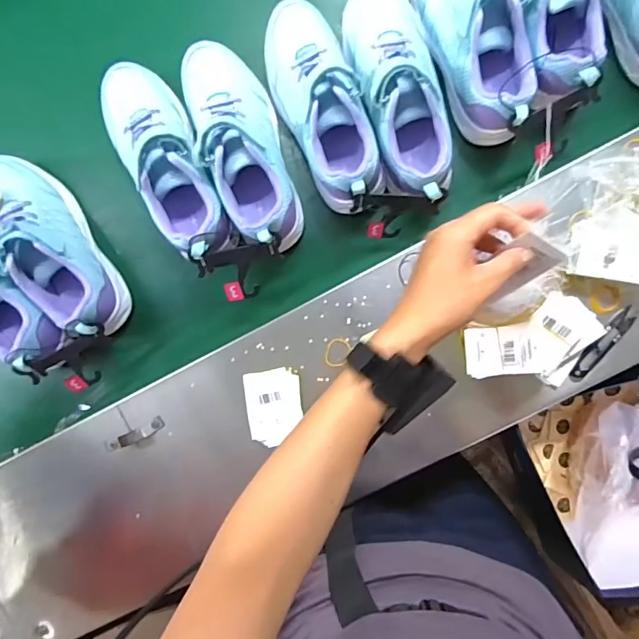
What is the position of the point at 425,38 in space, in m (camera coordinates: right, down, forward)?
(0.120, -0.312, 0.521)

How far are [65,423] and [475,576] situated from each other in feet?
1.684

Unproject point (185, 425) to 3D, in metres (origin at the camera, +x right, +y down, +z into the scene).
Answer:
(-0.163, 0.132, 0.553)

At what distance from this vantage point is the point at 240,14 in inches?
26.69

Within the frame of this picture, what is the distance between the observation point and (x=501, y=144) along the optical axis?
1.713ft

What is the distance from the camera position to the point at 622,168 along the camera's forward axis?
0.501m

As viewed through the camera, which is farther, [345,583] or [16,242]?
[16,242]

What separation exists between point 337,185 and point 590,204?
0.950ft

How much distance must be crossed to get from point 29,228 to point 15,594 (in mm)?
462

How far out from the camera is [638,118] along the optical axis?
1.822 feet

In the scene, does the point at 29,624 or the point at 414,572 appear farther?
the point at 29,624

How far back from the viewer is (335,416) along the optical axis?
30.7 cm

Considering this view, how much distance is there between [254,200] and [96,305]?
0.213 metres

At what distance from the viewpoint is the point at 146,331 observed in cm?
58.0

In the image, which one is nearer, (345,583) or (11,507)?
(345,583)

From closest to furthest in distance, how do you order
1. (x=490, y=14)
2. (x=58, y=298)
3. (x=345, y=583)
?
(x=345, y=583), (x=490, y=14), (x=58, y=298)

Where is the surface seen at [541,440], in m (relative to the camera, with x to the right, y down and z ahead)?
(0.336, 0.185, 0.664)

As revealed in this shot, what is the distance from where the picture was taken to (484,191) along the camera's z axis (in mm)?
546

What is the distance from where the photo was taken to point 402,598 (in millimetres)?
358

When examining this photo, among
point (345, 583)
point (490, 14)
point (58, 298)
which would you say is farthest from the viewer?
point (58, 298)

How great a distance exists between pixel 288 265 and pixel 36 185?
0.305m

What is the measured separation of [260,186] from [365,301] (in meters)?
0.180

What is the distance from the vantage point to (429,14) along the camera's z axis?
0.518 m
